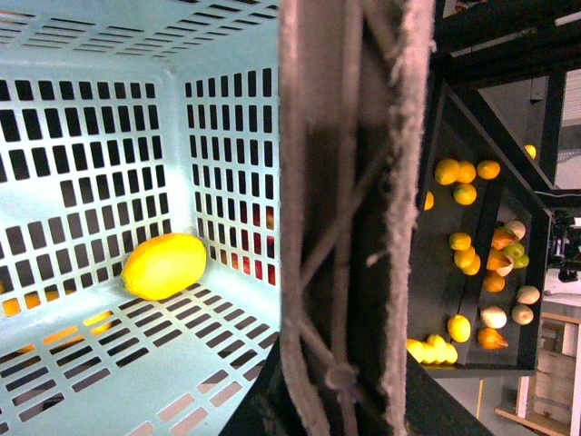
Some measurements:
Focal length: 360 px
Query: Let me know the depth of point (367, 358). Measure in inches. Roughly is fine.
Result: 2
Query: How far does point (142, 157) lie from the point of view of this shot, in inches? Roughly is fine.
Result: 6
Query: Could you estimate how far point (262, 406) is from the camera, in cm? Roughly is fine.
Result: 6
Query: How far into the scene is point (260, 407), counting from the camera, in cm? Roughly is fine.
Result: 6
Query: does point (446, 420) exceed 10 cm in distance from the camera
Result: Nope
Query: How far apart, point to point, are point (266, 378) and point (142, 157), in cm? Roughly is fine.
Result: 12
